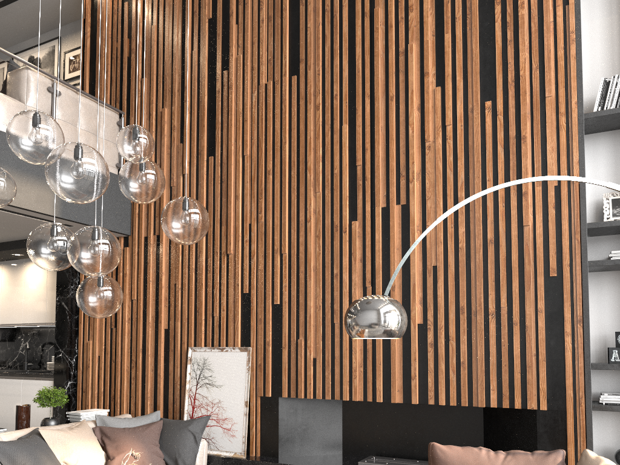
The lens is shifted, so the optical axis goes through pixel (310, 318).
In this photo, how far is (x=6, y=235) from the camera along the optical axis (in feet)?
18.7

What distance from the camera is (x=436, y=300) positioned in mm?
4173

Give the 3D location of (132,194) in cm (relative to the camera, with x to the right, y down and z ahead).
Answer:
(-91, -64, 273)

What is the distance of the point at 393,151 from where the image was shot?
14.3 feet

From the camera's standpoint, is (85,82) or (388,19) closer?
(388,19)

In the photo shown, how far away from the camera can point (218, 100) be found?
5221 millimetres

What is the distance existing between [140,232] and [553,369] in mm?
4161

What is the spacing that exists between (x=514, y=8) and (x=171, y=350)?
419cm

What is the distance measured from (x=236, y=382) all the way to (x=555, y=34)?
12.4 ft

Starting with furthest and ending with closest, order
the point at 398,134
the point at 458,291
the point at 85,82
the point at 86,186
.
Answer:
1. the point at 85,82
2. the point at 398,134
3. the point at 458,291
4. the point at 86,186

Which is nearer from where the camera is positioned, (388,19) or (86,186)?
(86,186)

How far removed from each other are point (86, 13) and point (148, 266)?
3172 mm

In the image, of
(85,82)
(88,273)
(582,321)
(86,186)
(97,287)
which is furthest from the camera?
(85,82)

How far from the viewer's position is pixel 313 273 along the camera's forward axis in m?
4.66

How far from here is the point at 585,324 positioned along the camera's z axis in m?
3.83

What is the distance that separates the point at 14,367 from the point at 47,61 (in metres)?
4.17

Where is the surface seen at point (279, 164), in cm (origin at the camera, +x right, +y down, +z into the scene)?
(-28, -142, 487)

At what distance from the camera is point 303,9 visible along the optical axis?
484 cm

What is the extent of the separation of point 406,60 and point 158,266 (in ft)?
10.0

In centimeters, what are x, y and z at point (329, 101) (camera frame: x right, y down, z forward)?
(17, -192, 467)

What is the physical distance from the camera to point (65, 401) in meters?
4.76

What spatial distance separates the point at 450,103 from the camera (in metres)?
4.16
